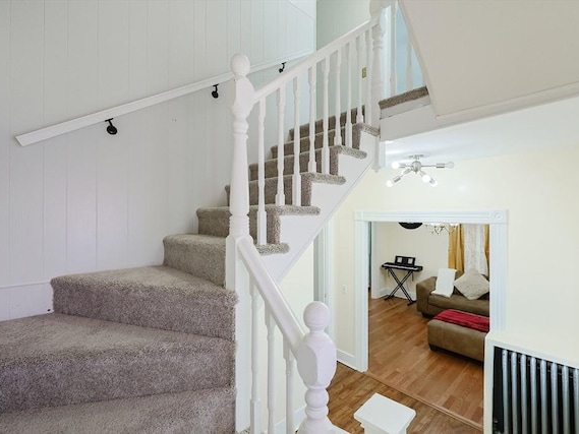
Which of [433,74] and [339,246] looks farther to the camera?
[339,246]

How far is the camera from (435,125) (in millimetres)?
1603

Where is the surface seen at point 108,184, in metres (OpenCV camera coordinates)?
(-1.09, -0.20, 1.80)

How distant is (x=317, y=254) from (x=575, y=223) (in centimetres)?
266

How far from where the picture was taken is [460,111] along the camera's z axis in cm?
149

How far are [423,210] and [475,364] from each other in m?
2.56

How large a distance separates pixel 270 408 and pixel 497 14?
68.7 inches

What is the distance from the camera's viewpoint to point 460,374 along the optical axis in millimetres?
3728

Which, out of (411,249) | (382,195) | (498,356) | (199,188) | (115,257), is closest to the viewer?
(115,257)

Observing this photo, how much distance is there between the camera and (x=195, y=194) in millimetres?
2164

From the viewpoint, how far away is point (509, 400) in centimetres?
255

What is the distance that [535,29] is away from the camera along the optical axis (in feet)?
3.67

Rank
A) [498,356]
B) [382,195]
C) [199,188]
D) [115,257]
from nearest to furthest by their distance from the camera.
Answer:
[115,257] < [199,188] < [498,356] < [382,195]

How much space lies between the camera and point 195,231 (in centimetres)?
217

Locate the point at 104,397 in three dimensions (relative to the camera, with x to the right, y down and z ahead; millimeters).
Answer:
(-673, 660, 1085)

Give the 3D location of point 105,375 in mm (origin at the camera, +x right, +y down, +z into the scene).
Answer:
(-662, 572, 1073)

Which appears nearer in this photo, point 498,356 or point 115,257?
point 115,257

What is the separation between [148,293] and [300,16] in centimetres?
296

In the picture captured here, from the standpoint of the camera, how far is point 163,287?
1310mm

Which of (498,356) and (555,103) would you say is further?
(498,356)

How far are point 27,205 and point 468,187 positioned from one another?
11.2ft

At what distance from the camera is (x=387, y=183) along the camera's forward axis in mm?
3160

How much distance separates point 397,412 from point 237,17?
2.86 meters
